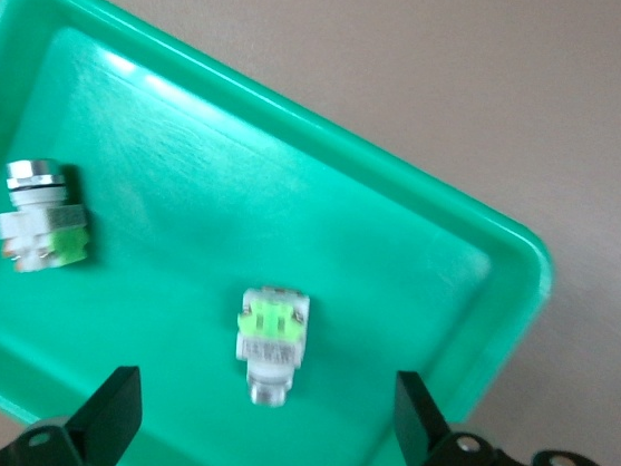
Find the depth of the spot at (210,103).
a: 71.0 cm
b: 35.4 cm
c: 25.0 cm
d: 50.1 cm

c: 25.0 cm

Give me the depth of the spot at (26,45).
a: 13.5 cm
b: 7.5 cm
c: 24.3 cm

c: 24.3 cm

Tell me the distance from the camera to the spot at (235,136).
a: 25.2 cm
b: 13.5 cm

a: 25.2 cm

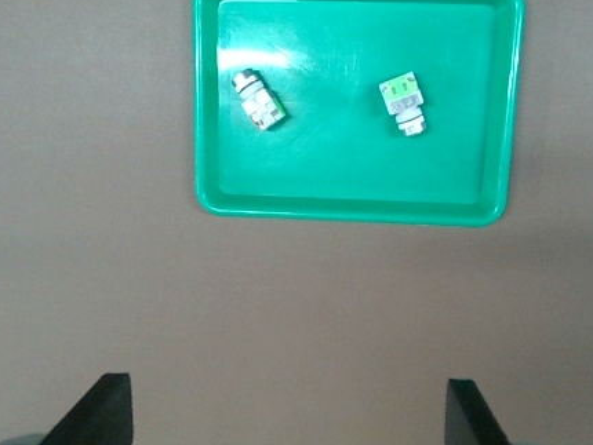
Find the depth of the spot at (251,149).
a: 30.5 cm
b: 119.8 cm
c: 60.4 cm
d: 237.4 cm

c: 60.4 cm

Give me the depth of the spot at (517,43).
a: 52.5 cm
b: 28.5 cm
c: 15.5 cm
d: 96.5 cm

a: 52.5 cm

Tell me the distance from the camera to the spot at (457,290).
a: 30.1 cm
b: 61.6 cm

b: 61.6 cm

